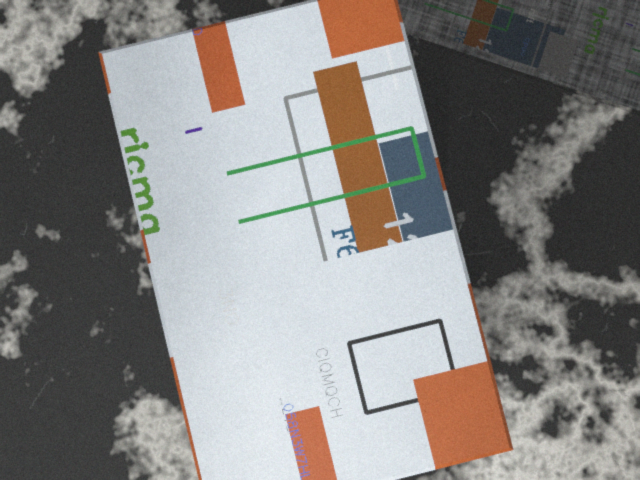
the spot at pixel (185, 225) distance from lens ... 8.3 inches
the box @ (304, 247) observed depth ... 8.3 inches
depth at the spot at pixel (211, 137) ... 8.4 inches
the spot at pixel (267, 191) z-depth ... 8.4 inches
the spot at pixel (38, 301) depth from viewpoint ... 14.2 inches
